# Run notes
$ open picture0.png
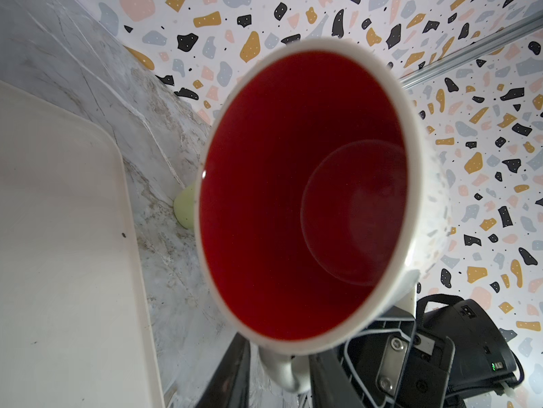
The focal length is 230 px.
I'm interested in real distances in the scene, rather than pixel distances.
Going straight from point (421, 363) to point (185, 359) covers 28.7 centimeters.
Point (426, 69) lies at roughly 68.8 centimeters from the camera.
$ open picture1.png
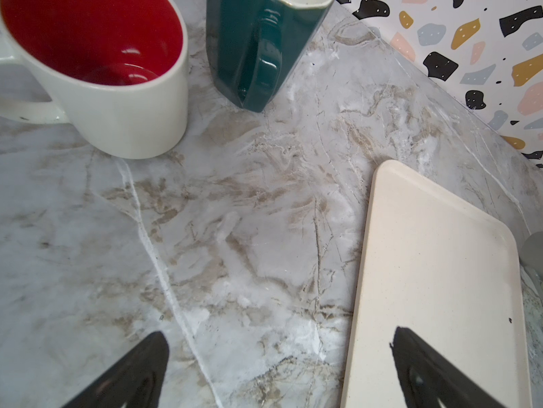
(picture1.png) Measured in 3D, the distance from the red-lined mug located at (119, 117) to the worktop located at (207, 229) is 9.6 centimeters.
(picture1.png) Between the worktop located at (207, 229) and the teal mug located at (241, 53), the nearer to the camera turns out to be the teal mug.
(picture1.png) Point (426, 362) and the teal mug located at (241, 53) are 19.1 centimeters apart.
